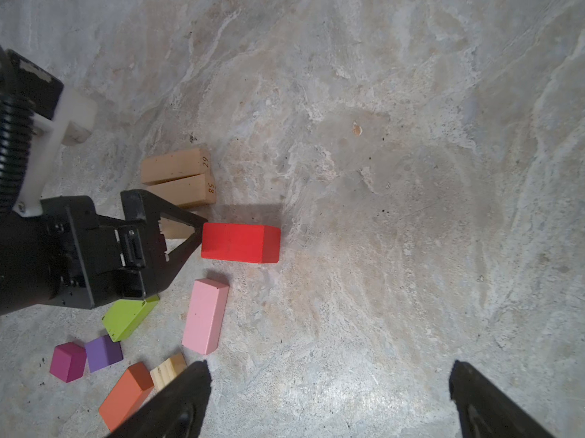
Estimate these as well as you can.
Does the pink block at <210, 292> have a width larger than 1.6 cm? Reply YES or NO.
YES
What distance separates the lime-green block at <127, 312> from the pink block at <210, 292>?
approx. 10.6 cm
How far from the camera would you say the lime-green block at <127, 312> is?
approx. 25.5 cm
